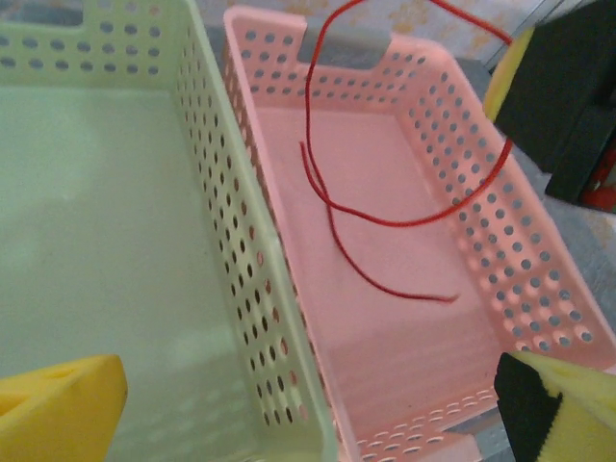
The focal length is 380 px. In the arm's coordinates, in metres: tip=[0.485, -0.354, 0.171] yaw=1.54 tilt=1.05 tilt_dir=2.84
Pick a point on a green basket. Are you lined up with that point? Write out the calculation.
Green basket: pixel (222, 192)
Where the gripper would land, going straight down: (203, 418)
Gap right in the image ≈ -0.013 m (as if seen from straight overhead; perspective puts the point's pixel right of the landing spot)
Gap up in the image ≈ 0.118 m
Image right, in the arm's axes = (cos(yaw), sin(yaw)) = (cos(1.54), sin(1.54)) = (0.031, 1.000)
Image up, in the arm's axes = (-sin(yaw), cos(yaw)) = (-1.000, 0.031)
Move = gap right · image right + gap up · image up = -0.013 · (0.031, 1.000) + 0.118 · (-1.000, 0.031) = (-0.118, -0.009) m
Goal = tip + move = (0.485, -0.354) + (-0.118, -0.009) = (0.367, -0.363) m
Length of the move = √((-0.118)² + (-0.009)²) = 0.118 m
Lined up (within 0.02 m)? 0.118 ≥ 0.02, so no
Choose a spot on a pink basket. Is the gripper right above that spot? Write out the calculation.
Pink basket: pixel (539, 279)
Where the gripper would land, going straight down: (203, 418)
Gap right in the image ≈ 0.225 m
Gap up in the image ≈ 0.095 m
Image right, in the arm's axes = (cos(yaw), sin(yaw)) = (cos(1.54), sin(1.54)) = (0.031, 1.000)
Image up, in the arm's axes = (-sin(yaw), cos(yaw)) = (-1.000, 0.031)
Move = gap right · image right + gap up · image up = 0.225 · (0.031, 1.000) + 0.095 · (-1.000, 0.031) = (-0.088, 0.228) m
Goal = tip + move = (0.485, -0.354) + (-0.088, 0.228) = (0.397, -0.126) m
Length of the move = √((-0.088)² + 0.228²) = 0.244 m
Lined up (within 0.02 m)? 0.244 ≥ 0.02, so no
